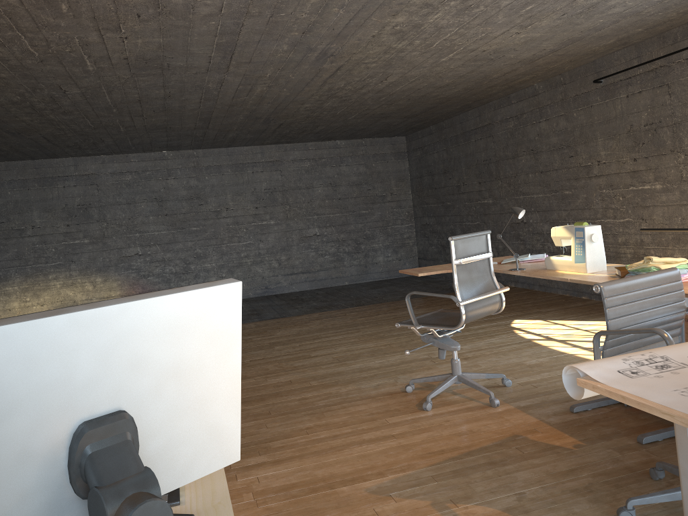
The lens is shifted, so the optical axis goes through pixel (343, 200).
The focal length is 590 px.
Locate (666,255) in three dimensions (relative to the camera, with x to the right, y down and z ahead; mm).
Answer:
(2955, 507, 5439)

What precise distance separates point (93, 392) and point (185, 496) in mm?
379

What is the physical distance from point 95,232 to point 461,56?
22.3 feet

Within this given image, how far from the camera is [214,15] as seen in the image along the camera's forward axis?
146 inches

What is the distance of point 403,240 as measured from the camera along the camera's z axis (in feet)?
36.0

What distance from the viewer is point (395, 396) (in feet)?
12.5

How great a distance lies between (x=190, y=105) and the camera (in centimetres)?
632

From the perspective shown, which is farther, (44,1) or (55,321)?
(44,1)

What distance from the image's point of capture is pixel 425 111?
27.3ft

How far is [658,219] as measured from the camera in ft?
18.0

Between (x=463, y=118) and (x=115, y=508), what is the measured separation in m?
8.55

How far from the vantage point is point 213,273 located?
999cm

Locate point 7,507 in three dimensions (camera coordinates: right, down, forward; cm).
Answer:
(-42, 38, 74)

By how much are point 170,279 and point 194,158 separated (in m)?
2.04

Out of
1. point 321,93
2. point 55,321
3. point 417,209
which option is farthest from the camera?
point 417,209

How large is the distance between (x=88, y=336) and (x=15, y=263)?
9658mm

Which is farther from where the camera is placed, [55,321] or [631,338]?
[631,338]

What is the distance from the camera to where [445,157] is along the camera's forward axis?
9.57 meters

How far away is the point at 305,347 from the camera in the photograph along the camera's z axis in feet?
18.1

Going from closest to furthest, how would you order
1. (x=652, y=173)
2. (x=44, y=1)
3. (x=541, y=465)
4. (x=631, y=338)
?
(x=631, y=338) → (x=541, y=465) → (x=44, y=1) → (x=652, y=173)

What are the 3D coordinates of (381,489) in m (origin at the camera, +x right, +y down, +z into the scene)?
(0.17, 1.26, 2.58)

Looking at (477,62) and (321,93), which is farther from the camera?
(321,93)

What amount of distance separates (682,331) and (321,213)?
8.31 m
